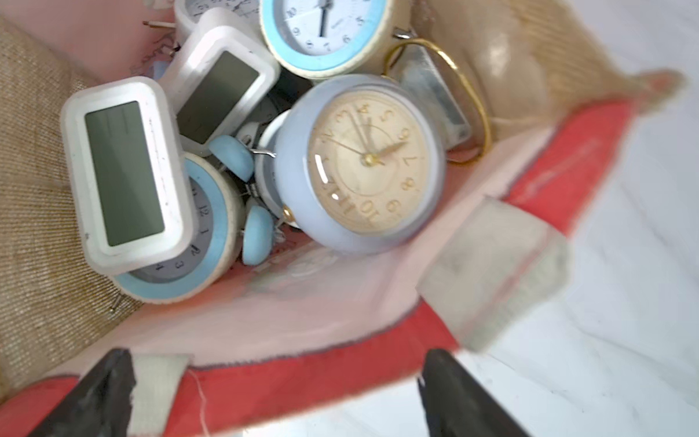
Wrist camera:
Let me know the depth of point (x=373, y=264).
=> about 0.20 m
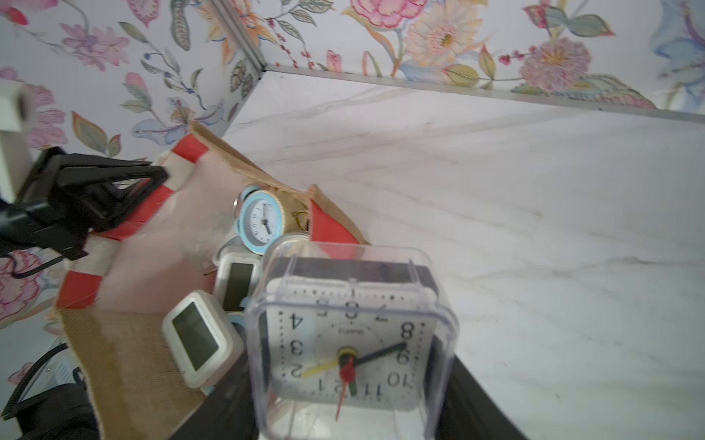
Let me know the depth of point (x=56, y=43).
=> about 0.44 m
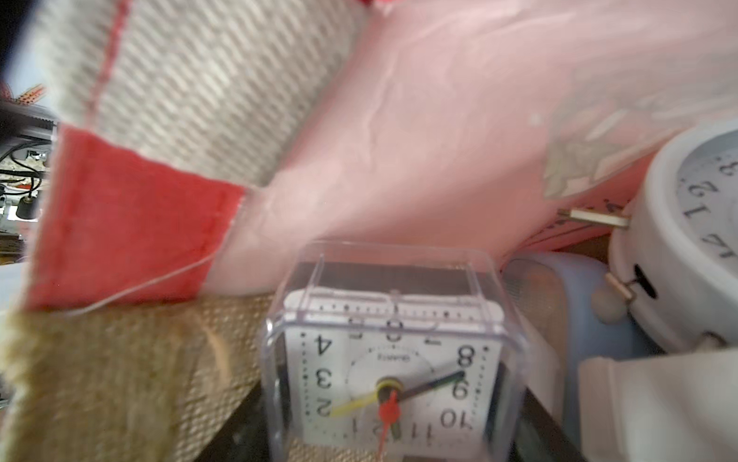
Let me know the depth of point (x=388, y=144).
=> about 0.06 m
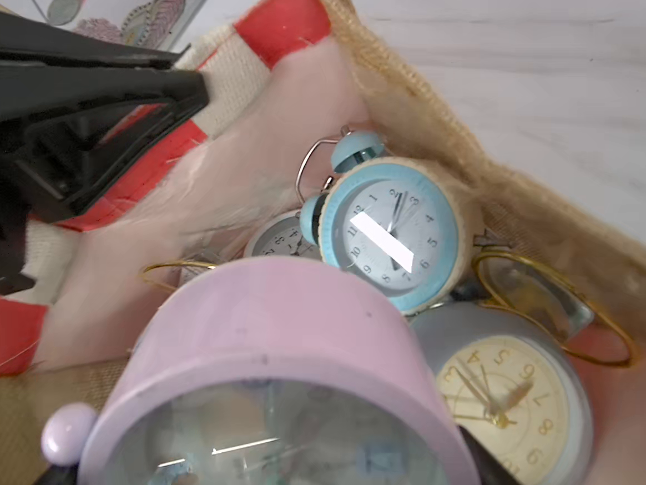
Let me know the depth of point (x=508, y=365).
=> about 0.18 m
